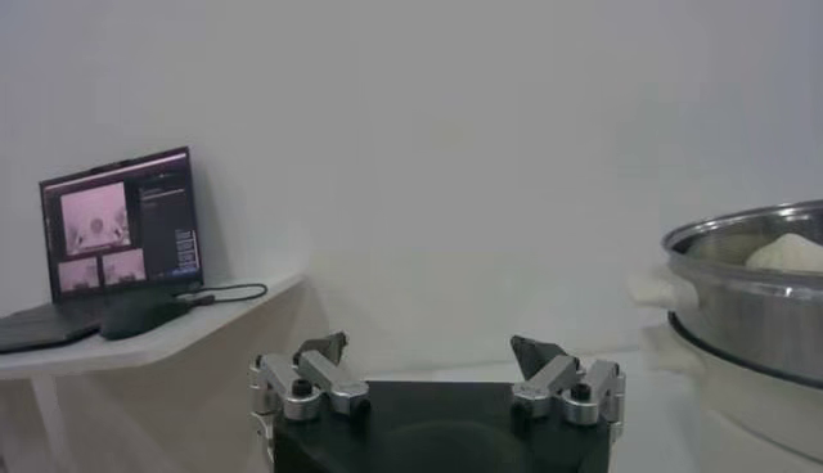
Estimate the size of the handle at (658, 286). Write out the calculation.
Physical span ≈ 5.5 cm
Endpoints: (626, 281), (696, 292)
Apparent span = √((696 - 626)² + (292 - 281)²) = 71 px
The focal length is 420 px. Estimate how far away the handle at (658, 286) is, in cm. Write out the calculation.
Distance = focal length · physical span / apparent span = 420 · 5.5 / 71 = 32.5 cm
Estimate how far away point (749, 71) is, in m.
0.587
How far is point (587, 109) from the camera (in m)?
0.639
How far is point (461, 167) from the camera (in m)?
0.690
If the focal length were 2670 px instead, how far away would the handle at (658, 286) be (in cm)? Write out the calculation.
Distance = focal length · physical span / apparent span = 2670 · 5.5 / 71 = 206.8 cm
